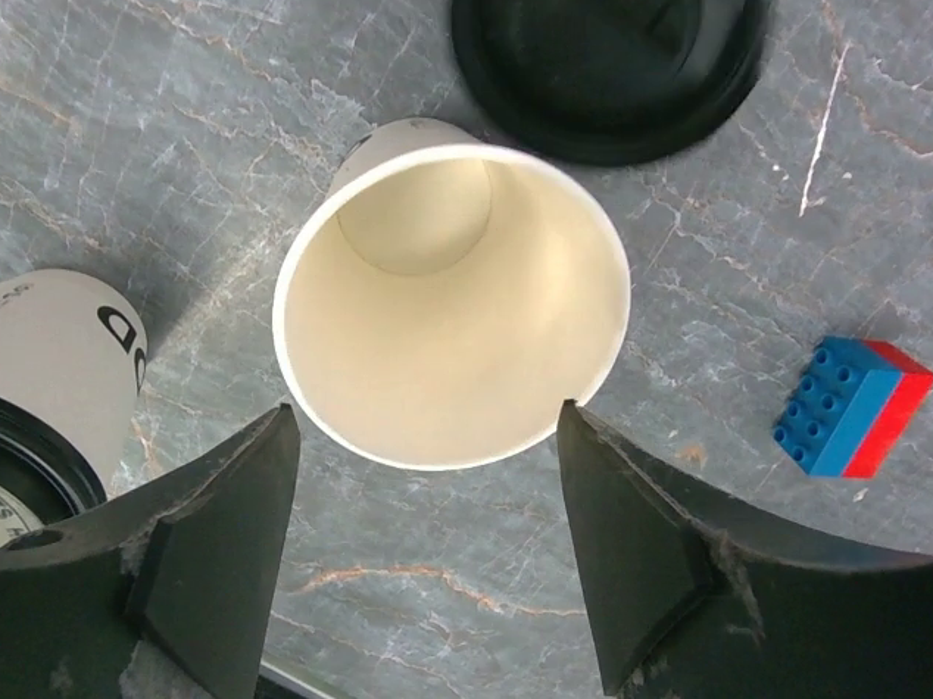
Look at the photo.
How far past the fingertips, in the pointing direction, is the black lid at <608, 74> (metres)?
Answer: The black lid at <608, 74> is 0.148m ahead.
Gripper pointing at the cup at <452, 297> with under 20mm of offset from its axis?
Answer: No
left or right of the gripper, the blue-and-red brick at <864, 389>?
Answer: Right, I think.
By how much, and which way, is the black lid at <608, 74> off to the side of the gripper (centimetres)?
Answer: It's 6.7cm to the right.
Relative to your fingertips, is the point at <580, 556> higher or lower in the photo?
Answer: The point at <580, 556> is lower in the photo.
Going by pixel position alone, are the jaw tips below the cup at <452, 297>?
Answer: Yes.
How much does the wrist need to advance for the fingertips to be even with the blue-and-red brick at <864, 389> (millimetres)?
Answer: 89mm ahead.
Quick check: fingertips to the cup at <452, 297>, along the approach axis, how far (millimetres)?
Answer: That'd be 83mm.
